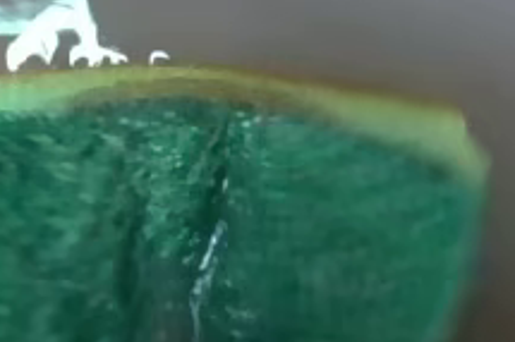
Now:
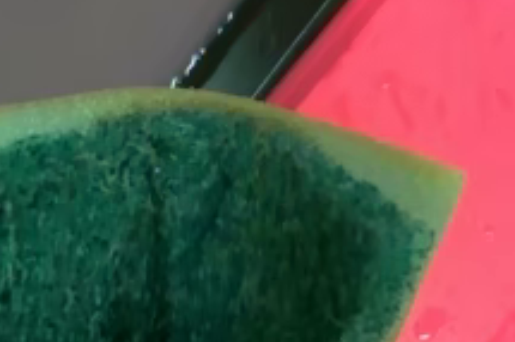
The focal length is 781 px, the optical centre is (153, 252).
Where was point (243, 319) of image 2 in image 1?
moved
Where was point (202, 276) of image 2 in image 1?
moved
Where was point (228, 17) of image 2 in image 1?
out of view
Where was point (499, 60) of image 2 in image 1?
out of view
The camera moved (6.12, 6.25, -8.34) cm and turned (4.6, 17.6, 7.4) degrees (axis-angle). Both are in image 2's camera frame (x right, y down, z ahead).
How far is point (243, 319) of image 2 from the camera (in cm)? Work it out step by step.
In image 1: it moved, so can't triangulate
Estimated depth ≈ 7.4 cm
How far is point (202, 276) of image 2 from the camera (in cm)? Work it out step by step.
In image 1: it moved, so can't triangulate
Estimated depth ≈ 7.5 cm
